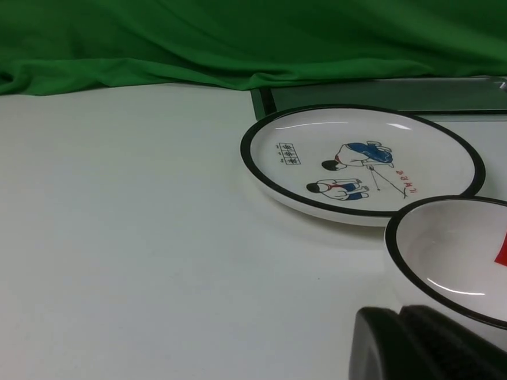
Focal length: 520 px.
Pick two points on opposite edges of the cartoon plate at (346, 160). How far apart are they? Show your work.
Real span ≈ 18.9 cm
Opposite edges: (241, 152), (484, 179)
Span in the image = √((484 − 241)² + (179 − 152)²) = 244 px
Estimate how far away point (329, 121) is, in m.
0.509
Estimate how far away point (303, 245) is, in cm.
37.6
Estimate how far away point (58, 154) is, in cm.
49.7
